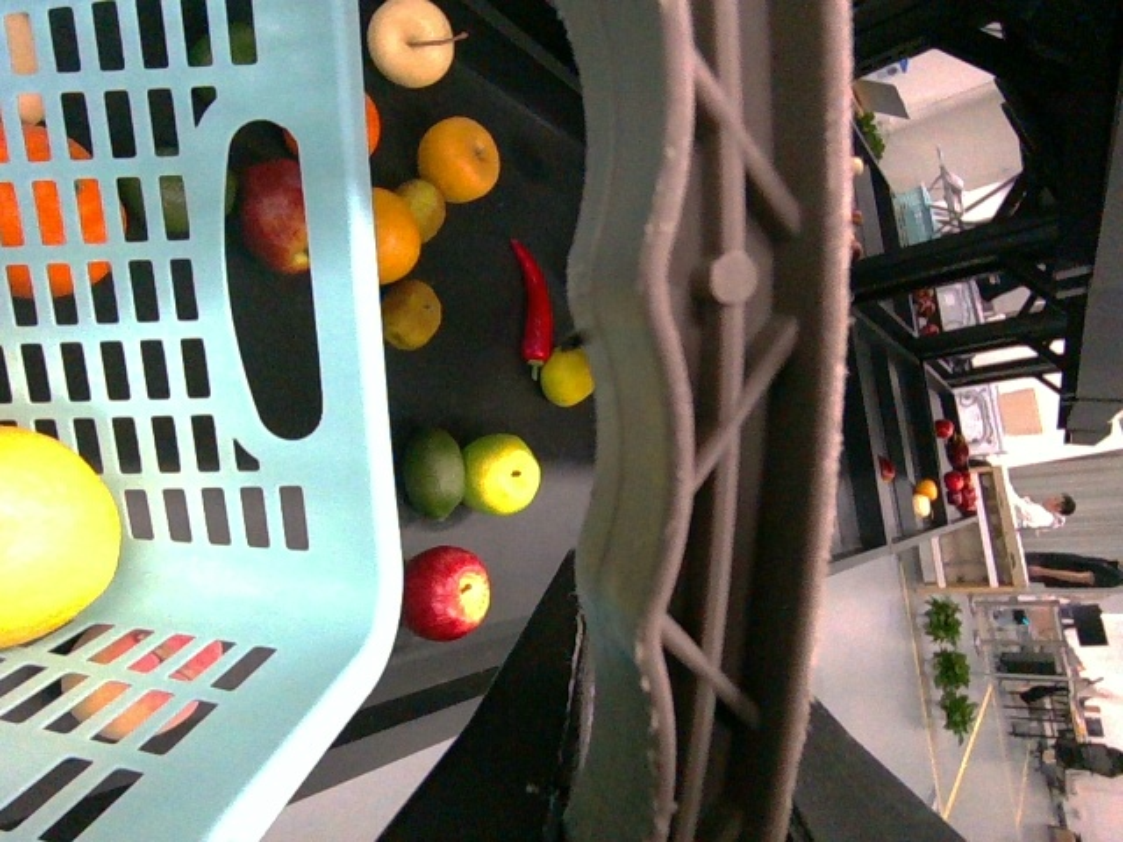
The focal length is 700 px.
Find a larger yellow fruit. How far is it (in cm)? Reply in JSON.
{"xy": [44, 535], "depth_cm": 21.7}
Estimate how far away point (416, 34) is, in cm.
63.2
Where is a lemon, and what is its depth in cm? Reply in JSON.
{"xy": [565, 376], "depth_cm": 75.9}
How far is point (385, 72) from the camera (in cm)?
65.1
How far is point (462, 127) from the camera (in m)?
0.676
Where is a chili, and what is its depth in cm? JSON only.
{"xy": [536, 304], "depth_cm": 78.6}
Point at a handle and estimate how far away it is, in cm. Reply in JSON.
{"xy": [720, 283], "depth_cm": 6.4}
